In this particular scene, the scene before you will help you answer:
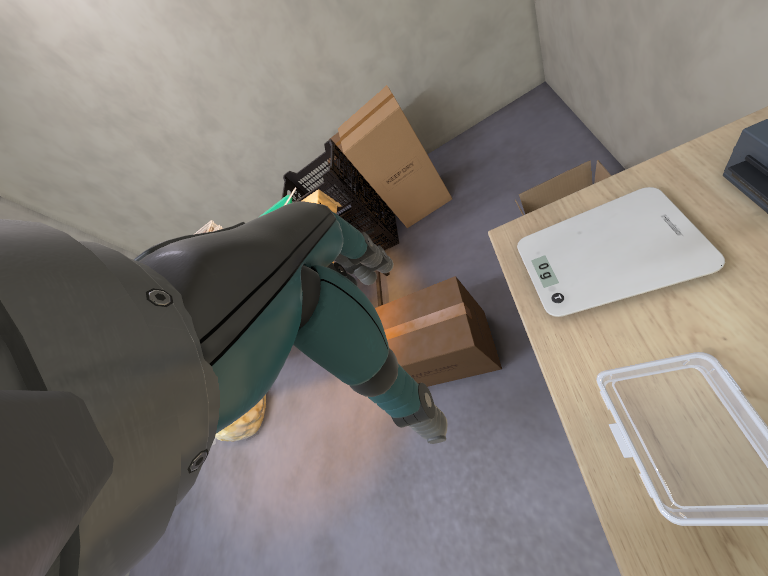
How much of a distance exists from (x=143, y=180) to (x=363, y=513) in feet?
9.082

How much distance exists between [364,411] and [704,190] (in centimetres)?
153.3

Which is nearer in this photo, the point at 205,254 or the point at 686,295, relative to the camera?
the point at 205,254

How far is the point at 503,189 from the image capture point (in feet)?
5.515

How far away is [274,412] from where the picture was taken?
6.415 ft

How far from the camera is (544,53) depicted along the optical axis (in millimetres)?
1691

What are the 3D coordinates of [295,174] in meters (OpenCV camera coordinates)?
(-0.561, -0.720, 1.784)

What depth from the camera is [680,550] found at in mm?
304

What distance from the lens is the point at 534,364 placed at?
1.206 metres

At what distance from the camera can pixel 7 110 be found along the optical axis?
68.84 inches

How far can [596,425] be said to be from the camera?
15.09 inches

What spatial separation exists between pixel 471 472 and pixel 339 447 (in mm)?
733

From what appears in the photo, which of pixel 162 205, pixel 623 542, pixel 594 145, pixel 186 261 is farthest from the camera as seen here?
pixel 162 205

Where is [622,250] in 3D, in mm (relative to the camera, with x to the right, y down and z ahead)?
(371, -58, 438)

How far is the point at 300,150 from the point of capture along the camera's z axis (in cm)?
211.7

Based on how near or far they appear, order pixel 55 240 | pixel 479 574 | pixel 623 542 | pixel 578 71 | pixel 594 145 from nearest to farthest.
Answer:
pixel 55 240 → pixel 623 542 → pixel 479 574 → pixel 578 71 → pixel 594 145

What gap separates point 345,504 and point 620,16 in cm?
227.8

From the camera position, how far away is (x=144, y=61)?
5.270ft

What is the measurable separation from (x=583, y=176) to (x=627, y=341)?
989 millimetres

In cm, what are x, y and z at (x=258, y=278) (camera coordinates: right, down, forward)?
(-3.1, -0.2, 6.9)

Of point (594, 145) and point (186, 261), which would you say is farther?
point (594, 145)

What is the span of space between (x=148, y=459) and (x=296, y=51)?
2.162 meters

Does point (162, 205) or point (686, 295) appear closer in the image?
point (686, 295)
